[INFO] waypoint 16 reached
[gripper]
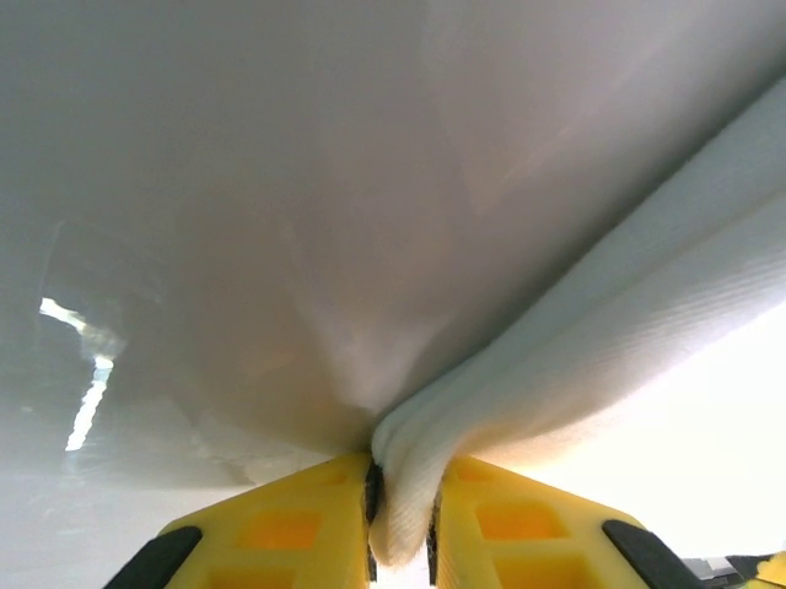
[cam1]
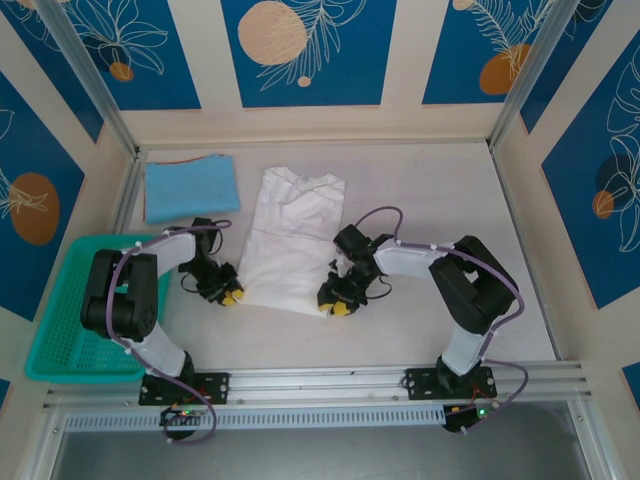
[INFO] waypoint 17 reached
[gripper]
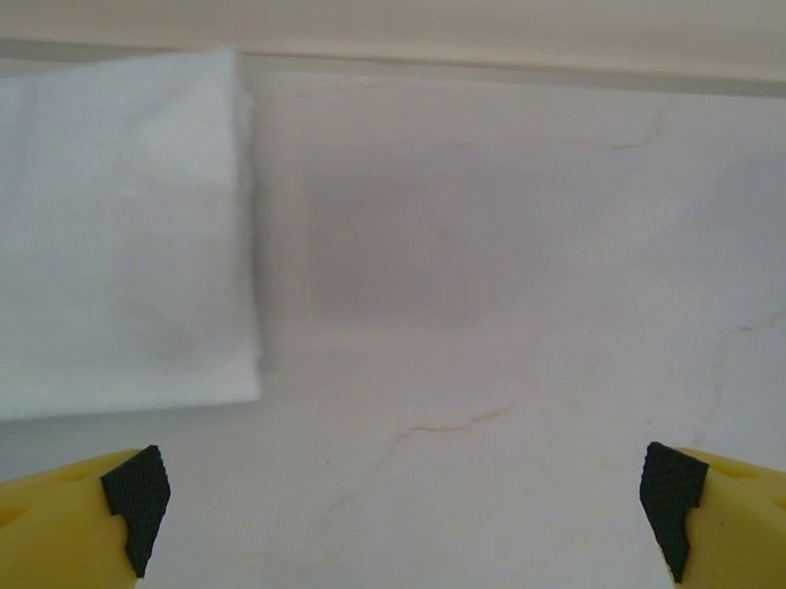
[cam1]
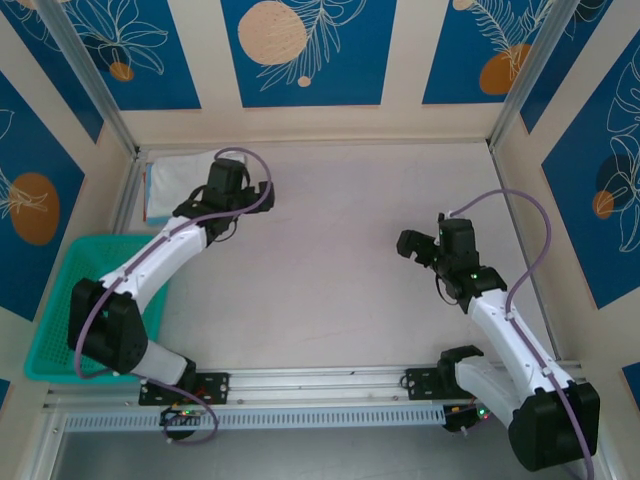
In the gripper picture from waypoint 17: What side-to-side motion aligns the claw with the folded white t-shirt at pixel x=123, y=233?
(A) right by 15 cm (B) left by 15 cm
(B)
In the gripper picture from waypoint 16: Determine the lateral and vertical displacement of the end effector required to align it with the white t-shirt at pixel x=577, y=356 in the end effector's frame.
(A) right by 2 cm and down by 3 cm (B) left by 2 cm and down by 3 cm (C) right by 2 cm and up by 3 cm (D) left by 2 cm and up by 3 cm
(C)
